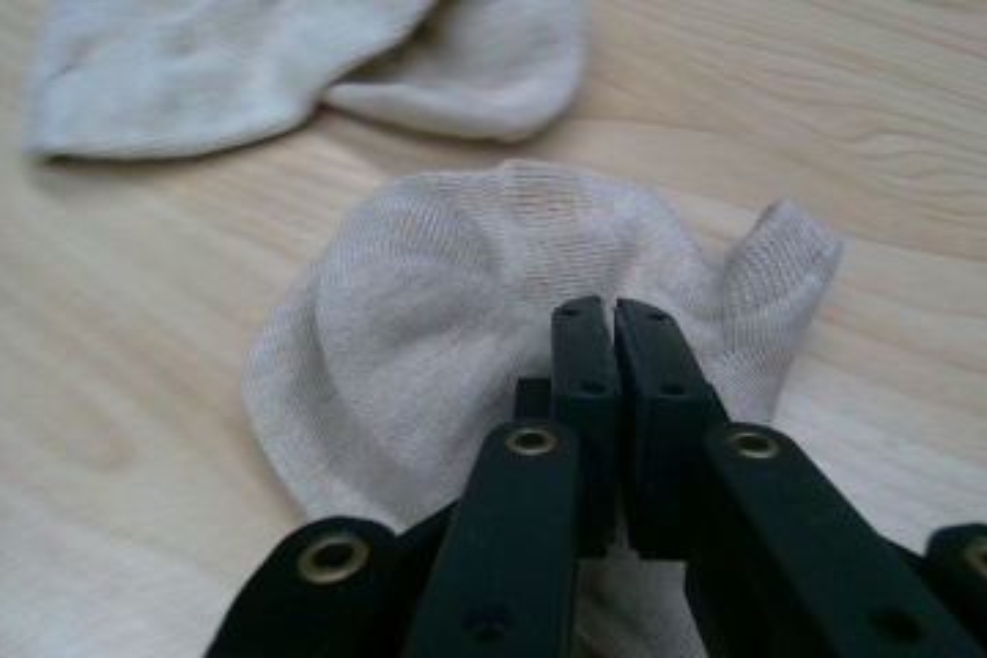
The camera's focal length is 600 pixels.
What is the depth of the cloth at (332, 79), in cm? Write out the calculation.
Real span ≈ 12.5 cm
Edge pixels: (28, 79), (579, 79)
Span in pixels = 579 − 28 = 551 px
Depth = focal length × real span ÷ span in pixels = 600 × 12.5 ÷ 551 = 13.6 cm
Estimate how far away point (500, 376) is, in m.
0.095
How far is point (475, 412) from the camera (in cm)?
9.3
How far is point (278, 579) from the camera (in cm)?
5.5
